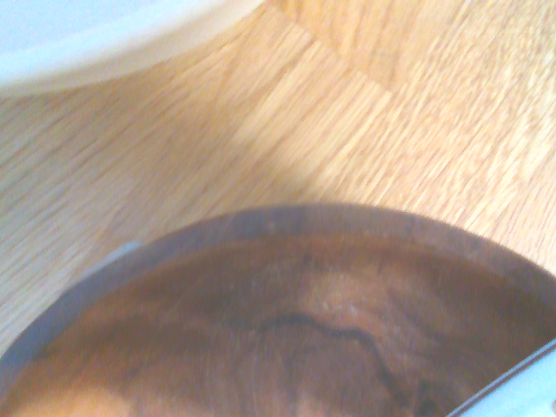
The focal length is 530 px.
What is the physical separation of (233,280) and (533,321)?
2.95 inches

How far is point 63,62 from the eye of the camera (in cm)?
7.6

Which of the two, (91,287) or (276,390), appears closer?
(91,287)

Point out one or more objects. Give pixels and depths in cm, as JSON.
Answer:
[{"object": "wooden bowl", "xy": [304, 321], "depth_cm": 15.2}]

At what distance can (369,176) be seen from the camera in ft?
0.543

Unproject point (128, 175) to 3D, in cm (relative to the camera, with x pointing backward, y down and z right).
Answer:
(-16.5, -0.9, -4.7)

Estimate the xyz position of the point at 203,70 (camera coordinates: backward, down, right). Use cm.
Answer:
(-16.6, -4.2, -2.4)

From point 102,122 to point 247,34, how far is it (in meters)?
0.053

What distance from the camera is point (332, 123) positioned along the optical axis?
165 mm

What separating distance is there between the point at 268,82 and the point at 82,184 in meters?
0.066

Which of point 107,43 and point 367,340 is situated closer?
point 107,43

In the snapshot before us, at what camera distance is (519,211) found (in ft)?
0.544

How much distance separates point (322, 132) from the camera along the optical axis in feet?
0.543

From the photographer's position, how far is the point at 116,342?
136 mm

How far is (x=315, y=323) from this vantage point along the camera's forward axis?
15.2 centimetres

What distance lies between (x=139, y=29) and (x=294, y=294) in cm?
9.2

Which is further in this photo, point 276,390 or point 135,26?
point 276,390

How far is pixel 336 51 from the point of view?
0.166m
